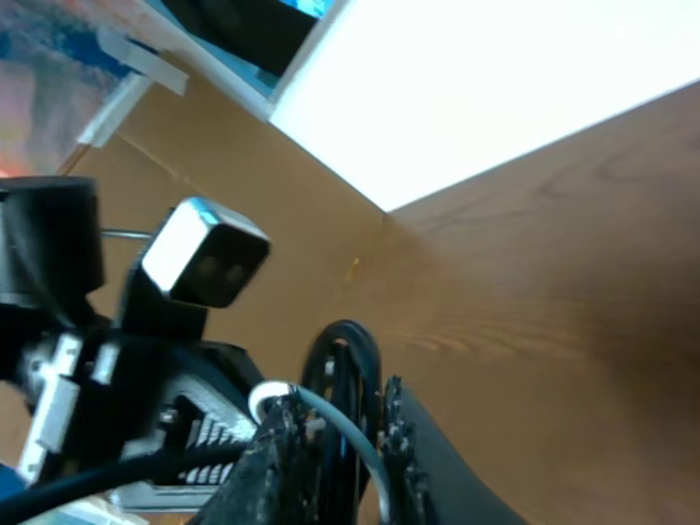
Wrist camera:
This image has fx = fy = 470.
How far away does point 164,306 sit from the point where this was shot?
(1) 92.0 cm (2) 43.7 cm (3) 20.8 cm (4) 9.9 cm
(3) 20.8 cm
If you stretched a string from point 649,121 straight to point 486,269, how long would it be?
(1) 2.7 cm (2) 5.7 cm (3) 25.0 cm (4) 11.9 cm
(3) 25.0 cm
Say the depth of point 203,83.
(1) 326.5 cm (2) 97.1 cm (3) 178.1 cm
(2) 97.1 cm
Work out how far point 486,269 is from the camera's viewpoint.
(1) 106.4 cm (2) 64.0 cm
(2) 64.0 cm
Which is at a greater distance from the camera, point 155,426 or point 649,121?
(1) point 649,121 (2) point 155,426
(1) point 649,121
